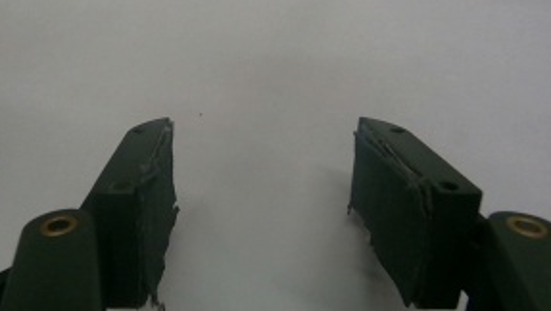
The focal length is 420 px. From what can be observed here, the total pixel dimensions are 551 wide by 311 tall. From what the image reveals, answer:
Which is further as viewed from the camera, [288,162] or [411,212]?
[288,162]

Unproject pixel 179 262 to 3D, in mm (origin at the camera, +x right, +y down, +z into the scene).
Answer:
(-26, 29, 113)

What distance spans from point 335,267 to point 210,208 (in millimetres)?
37

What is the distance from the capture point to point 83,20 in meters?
0.16

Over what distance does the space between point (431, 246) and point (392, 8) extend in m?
0.11

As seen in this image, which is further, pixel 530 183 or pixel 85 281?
pixel 530 183

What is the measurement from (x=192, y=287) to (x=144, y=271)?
0.04 meters

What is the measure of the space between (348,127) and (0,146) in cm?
11.7

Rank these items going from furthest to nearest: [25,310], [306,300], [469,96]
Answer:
1. [469,96]
2. [306,300]
3. [25,310]

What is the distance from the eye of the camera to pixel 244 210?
120 millimetres

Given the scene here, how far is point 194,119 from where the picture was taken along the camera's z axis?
0.445ft

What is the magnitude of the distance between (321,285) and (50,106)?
10.9 cm

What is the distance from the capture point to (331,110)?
0.14m

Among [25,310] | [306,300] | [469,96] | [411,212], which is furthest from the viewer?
[469,96]

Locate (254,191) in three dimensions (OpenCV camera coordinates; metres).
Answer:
(-0.006, 0.010, 0.122)

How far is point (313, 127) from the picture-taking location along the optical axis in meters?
0.13

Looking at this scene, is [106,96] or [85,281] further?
[106,96]

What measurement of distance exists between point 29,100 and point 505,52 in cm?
16.6

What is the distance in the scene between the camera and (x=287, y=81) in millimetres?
142

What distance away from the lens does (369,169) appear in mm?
90

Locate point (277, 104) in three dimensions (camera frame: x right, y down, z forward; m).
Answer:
(0.000, -0.017, 0.137)

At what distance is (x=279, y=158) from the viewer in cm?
12.7

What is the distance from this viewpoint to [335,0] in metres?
0.16
